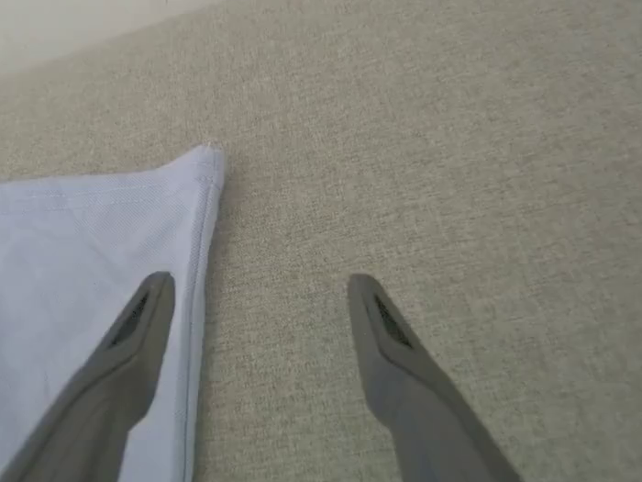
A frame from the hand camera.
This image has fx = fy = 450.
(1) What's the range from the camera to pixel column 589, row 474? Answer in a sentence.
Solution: The depth is 13.6 cm.
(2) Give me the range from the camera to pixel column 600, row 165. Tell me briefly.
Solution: 17.7 cm from the camera.
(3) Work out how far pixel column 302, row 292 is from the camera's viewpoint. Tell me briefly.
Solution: About 16.8 cm from the camera.
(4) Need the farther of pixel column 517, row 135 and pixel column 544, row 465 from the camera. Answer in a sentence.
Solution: Pixel column 517, row 135 is further away.
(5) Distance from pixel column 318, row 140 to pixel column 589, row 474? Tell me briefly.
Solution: About 14.8 cm, straight-line.
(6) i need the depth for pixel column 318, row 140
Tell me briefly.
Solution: 20.0 cm from the camera.
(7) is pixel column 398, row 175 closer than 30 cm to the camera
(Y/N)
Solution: Y
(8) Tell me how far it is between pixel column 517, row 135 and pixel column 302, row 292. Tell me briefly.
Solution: Close to 10.6 cm.
